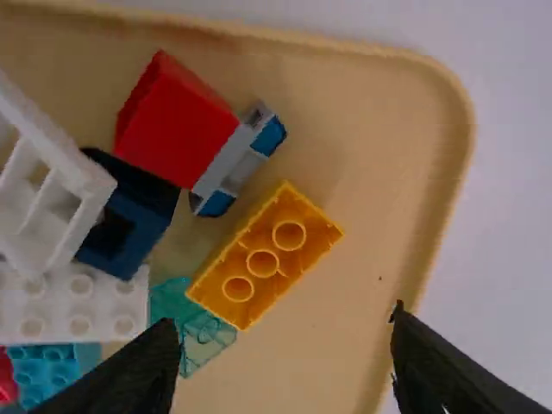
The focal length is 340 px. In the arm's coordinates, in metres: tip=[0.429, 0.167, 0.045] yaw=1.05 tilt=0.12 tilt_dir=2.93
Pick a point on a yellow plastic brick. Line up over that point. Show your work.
Yellow plastic brick: at (285, 236)
Where the gripper would land: (288, 257)
Offset right in the image ≈ -0.001 m
Offset up in the image ≈ 0.010 m
Image right, in the arm's axes = (cos(yaw), sin(yaw)) = (cos(1.05), sin(1.05)) = (0.498, 0.867)
Image up, in the arm's axes = (-sin(yaw), cos(yaw)) = (-0.867, 0.498)
Move = offset right · image right + offset up · image up = -0.001 · (0.498, 0.867) + 0.010 · (-0.867, 0.498) = (-0.009, 0.004) m
Goal = tip + move = (0.429, 0.167) + (-0.009, 0.004) = (0.420, 0.171) m
Distance to move = √((-0.009)² + 0.004²) = 0.010 m
Lined up before moving (within 0.02 m)? 0.010 < 0.02, so yes
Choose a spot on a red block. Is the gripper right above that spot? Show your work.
Red block: at (175, 122)
Where the gripper would land: (288, 257)
Offset right in the image ≈ -0.037 m
Offset up in the image ≈ 0.055 m
Image right, in the arm's axes = (cos(yaw), sin(yaw)) = (cos(1.05), sin(1.05)) = (0.498, 0.867)
Image up, in the arm's axes = (-sin(yaw), cos(yaw)) = (-0.867, 0.498)
Move = offset right · image right + offset up · image up = -0.037 · (0.498, 0.867) + 0.055 · (-0.867, 0.498) = (-0.066, -0.005) m
Goal = tip + move = (0.429, 0.167) + (-0.066, -0.005) = (0.363, 0.162) m
Distance to move = √((-0.066)² + (-0.005)²) = 0.066 m
Lined up (within 0.02 m)? 0.066 ≥ 0.02, so no
